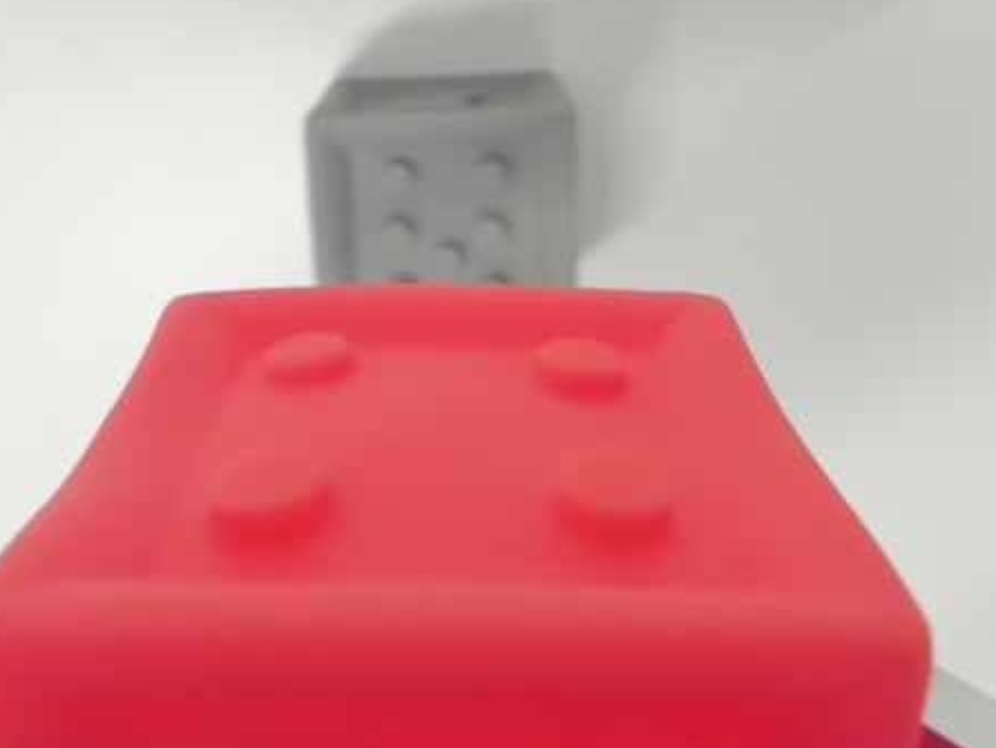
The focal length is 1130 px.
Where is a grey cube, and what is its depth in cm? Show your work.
Position in the image: (441, 175)
Opposite edges: (309, 182), (575, 178)
Size in pixels = sqrt((575 - 309)^2 + (182 - 178)^2) = 266 px
True size ≈ 5.5 cm
Depth = focal length * true size / size in pixels = 1130 * 5.5 / 266 = 23.4 cm
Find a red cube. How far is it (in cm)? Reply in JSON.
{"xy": [416, 648], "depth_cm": 6.6}
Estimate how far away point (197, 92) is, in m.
0.28
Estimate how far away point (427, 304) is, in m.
0.10
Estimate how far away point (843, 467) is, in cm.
30.6
